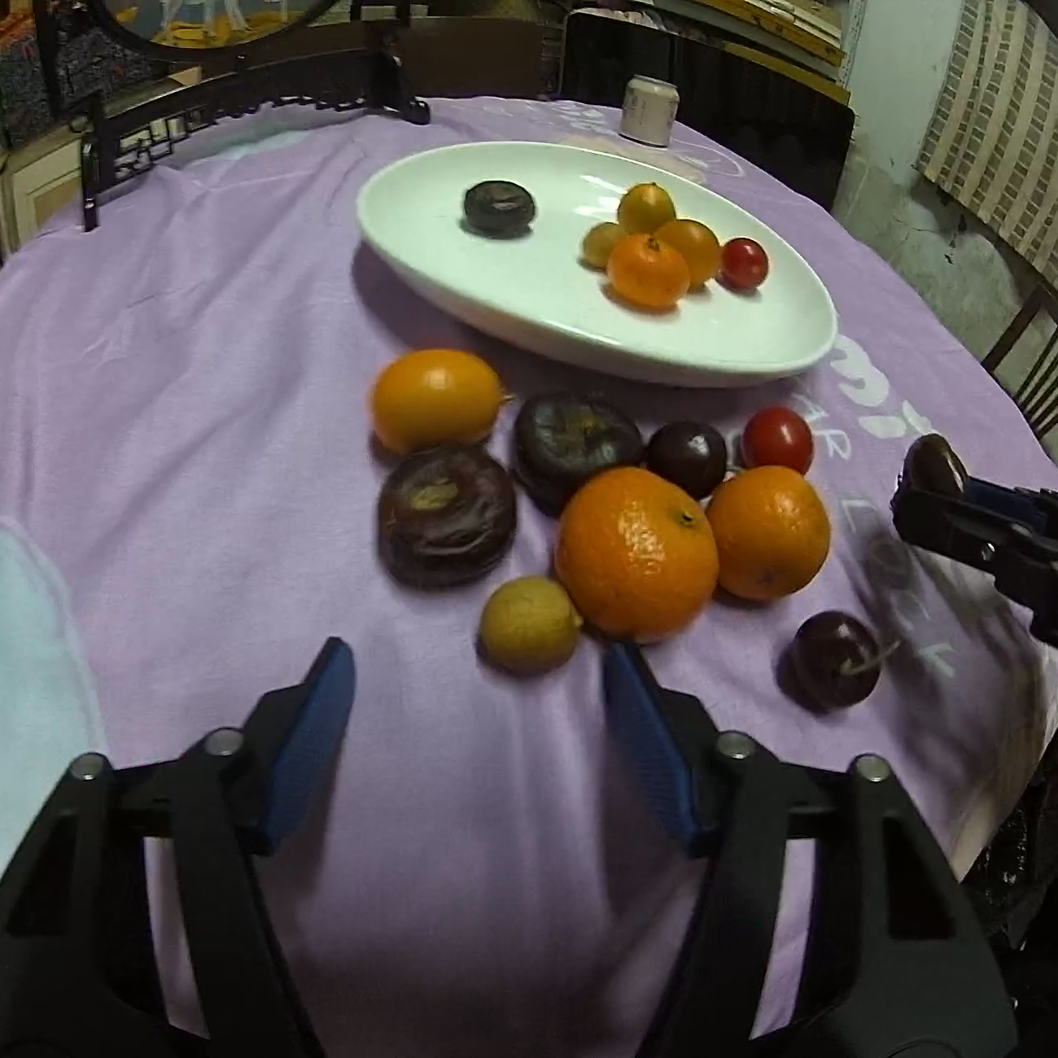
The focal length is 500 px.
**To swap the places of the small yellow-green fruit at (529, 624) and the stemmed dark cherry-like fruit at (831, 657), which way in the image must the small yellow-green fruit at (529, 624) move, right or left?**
right

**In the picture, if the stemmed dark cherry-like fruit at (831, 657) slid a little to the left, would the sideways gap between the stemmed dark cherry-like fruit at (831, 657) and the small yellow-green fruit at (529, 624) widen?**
no

